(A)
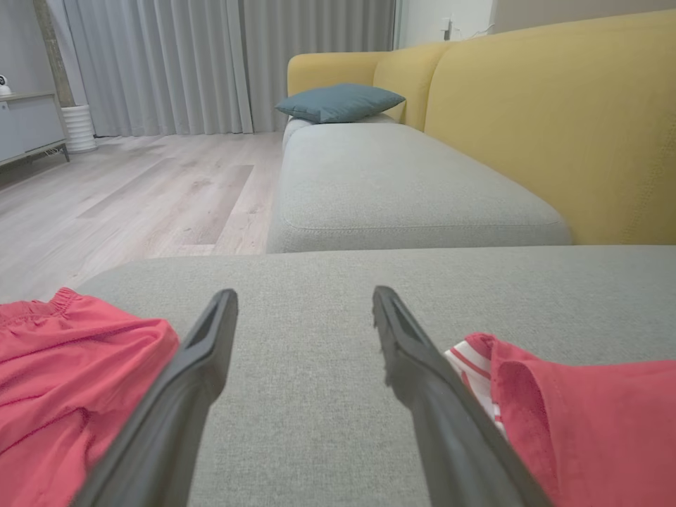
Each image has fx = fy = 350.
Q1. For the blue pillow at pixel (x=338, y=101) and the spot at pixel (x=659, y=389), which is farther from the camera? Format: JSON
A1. {"estimate": "blue pillow at pixel (x=338, y=101)"}

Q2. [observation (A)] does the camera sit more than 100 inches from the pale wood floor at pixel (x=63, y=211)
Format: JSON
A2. {"estimate": false}

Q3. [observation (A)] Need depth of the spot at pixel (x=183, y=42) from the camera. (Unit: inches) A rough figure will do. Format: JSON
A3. {"estimate_in": 124}

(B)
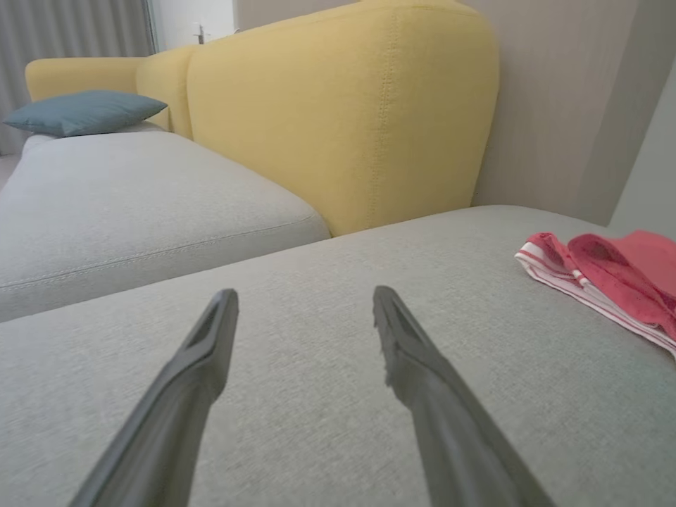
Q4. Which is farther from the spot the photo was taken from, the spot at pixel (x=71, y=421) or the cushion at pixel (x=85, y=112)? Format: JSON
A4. {"estimate": "cushion at pixel (x=85, y=112)"}

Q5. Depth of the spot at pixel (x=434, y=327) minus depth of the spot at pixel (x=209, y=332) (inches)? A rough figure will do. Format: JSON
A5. {"estimate_in": 7}

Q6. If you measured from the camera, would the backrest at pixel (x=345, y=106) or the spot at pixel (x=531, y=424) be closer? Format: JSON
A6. {"estimate": "spot at pixel (x=531, y=424)"}

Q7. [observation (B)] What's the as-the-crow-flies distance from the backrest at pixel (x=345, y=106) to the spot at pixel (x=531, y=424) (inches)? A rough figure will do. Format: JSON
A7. {"estimate_in": 21}

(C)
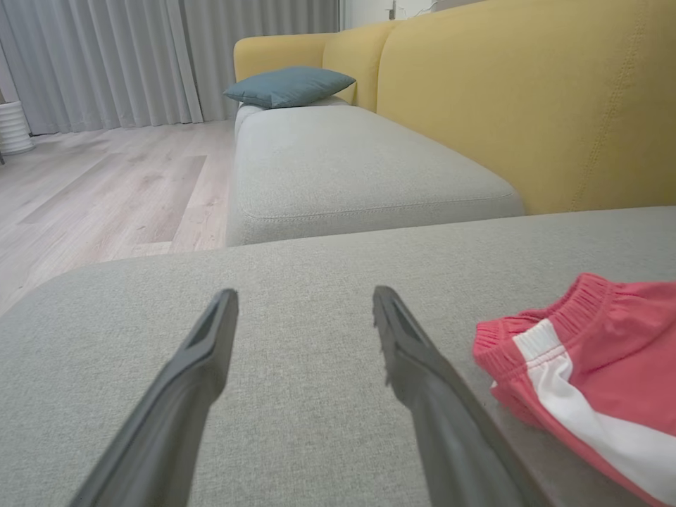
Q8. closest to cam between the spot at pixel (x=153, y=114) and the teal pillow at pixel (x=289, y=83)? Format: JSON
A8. {"estimate": "teal pillow at pixel (x=289, y=83)"}

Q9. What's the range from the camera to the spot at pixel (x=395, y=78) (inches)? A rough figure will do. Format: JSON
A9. {"estimate_in": 53}

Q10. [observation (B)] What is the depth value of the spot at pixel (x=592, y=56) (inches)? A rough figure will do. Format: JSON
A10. {"estimate_in": 23}

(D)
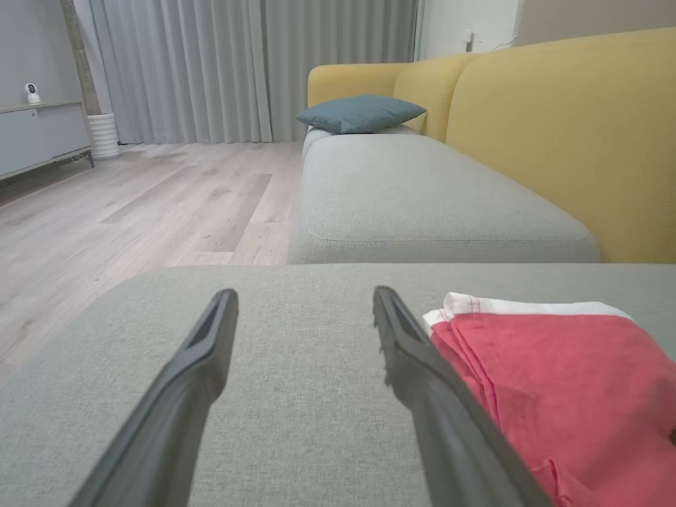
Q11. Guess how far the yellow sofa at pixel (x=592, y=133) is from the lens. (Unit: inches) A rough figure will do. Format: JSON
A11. {"estimate_in": 29}

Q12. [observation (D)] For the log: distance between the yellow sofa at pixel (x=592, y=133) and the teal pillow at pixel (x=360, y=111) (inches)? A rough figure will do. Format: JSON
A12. {"estimate_in": 42}

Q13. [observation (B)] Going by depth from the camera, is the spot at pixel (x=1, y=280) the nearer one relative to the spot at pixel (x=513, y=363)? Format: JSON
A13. {"estimate": false}

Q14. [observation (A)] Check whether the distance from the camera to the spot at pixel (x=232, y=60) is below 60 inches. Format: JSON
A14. {"estimate": false}

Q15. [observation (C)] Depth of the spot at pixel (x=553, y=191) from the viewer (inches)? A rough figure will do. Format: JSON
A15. {"estimate_in": 27}

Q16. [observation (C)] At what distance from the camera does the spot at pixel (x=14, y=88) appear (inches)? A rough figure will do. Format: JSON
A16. {"estimate_in": 111}

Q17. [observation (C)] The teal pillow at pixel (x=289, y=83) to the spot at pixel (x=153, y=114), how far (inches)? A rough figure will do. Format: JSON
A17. {"estimate_in": 93}

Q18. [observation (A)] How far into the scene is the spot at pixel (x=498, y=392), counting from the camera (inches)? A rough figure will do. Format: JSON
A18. {"estimate_in": 8}

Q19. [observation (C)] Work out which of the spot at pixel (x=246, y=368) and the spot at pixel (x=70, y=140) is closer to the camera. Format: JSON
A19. {"estimate": "spot at pixel (x=246, y=368)"}

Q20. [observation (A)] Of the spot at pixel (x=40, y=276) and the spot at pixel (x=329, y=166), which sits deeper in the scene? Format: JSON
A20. {"estimate": "spot at pixel (x=40, y=276)"}

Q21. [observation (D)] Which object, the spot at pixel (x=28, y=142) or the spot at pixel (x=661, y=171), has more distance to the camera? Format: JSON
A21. {"estimate": "spot at pixel (x=28, y=142)"}

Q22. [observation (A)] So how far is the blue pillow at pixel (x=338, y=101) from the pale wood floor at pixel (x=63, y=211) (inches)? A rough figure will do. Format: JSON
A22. {"estimate_in": 56}

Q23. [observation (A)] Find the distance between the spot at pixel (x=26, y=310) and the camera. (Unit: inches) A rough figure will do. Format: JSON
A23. {"estimate_in": 10}

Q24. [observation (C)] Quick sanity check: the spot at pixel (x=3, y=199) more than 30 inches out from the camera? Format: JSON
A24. {"estimate": true}

